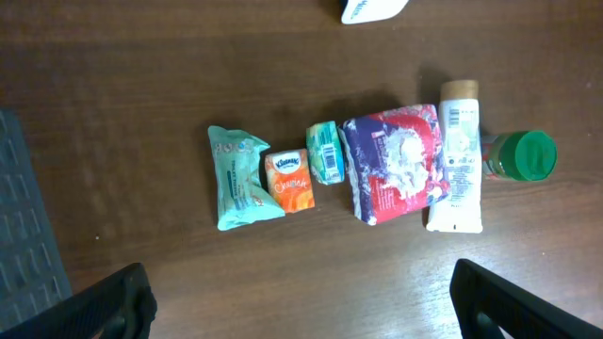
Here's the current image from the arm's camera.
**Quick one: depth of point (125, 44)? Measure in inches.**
14.5 inches

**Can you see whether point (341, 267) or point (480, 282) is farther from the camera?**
point (341, 267)

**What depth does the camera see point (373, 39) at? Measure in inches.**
16.9 inches

